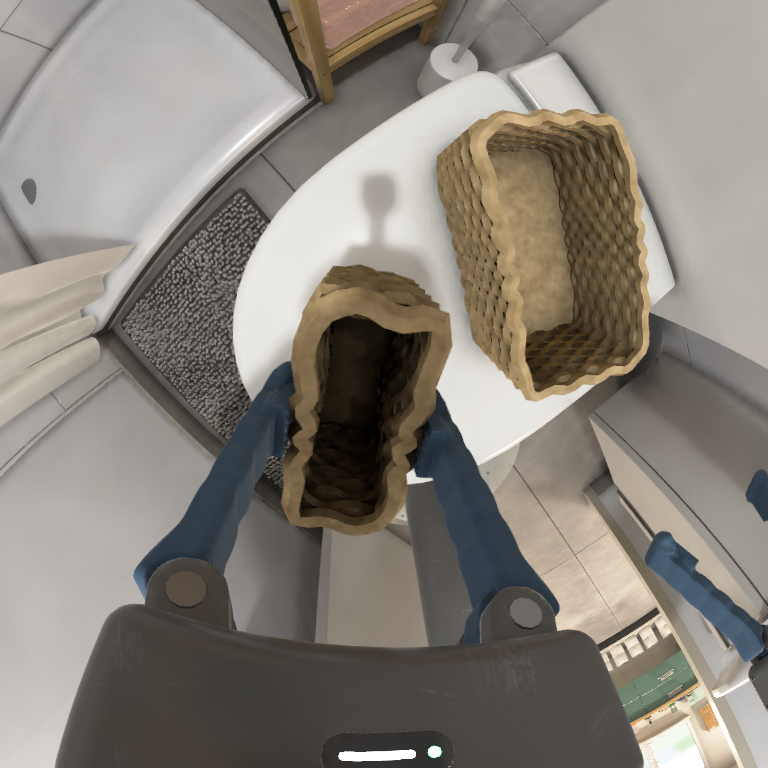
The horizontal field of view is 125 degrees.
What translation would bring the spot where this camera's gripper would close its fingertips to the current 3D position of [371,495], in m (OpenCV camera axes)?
(0.007, 0.051, 0.010)

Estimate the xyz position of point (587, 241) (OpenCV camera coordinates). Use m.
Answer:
(0.179, -0.126, 0.256)

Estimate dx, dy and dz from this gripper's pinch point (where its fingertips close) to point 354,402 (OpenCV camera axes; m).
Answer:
(-0.006, 0.003, 0.067)

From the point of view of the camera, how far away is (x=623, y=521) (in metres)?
0.888

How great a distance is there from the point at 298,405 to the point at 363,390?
0.106 meters

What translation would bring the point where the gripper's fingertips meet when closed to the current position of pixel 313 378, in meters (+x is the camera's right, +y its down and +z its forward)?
(-0.013, -0.012, -0.043)

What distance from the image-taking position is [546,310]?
323mm

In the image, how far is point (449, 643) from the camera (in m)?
0.395

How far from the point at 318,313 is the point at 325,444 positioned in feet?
0.409

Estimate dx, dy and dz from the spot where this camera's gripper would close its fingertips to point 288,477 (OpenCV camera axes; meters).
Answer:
(-0.029, 0.033, -0.023)

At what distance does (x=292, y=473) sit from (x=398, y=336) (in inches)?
3.90

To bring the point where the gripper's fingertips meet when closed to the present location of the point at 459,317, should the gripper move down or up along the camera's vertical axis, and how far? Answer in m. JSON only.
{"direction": "up", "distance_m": 0.073}

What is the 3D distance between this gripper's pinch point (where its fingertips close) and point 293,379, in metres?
0.041

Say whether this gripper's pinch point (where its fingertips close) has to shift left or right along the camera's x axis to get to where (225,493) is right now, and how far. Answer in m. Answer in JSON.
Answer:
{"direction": "left", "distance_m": 0.030}

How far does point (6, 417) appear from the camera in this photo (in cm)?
35.2

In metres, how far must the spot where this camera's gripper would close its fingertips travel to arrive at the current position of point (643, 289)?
0.227

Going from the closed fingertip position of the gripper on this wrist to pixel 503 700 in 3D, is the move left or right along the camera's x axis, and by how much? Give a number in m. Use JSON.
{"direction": "right", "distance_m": 0.034}

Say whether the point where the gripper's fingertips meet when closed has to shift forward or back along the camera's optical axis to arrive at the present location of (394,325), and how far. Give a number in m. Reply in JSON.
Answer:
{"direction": "back", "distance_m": 0.050}

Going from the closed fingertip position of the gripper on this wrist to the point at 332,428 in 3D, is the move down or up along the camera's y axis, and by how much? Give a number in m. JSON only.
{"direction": "down", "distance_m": 0.022}

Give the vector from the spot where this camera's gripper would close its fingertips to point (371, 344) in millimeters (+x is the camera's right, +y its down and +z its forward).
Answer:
(6, -36, 50)
